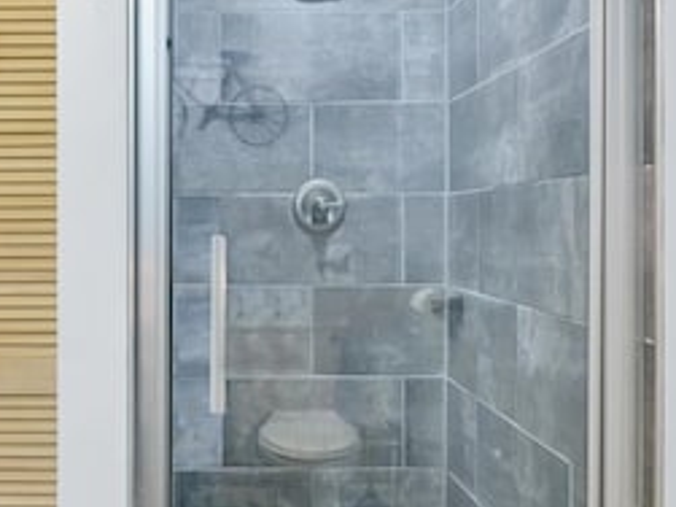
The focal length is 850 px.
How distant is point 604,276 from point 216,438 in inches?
31.1

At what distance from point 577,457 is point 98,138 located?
3.57ft

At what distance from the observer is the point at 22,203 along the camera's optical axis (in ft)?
6.46

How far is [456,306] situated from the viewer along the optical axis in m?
1.76

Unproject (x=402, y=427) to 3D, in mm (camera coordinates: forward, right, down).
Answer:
(1772, 116, 346)

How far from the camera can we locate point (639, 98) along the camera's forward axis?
1.69 meters

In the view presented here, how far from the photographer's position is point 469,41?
68.4 inches

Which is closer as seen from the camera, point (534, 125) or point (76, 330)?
point (76, 330)

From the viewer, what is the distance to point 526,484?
1803mm

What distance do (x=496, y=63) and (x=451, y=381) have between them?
64 centimetres

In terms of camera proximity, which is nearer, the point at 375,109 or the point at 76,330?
the point at 76,330

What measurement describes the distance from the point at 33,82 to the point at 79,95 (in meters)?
0.67

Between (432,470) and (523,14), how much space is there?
92 cm

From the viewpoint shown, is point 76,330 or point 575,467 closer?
point 76,330

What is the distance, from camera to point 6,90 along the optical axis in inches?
76.8

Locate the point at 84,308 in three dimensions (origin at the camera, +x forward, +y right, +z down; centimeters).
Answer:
(141, -44, 10)

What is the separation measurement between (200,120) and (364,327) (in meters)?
0.52

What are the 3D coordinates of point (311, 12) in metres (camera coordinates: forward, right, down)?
(1.66, -0.06, -0.47)

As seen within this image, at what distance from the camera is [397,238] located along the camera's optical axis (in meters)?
1.73

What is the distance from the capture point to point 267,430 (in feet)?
5.58

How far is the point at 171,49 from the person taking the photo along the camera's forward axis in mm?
1560
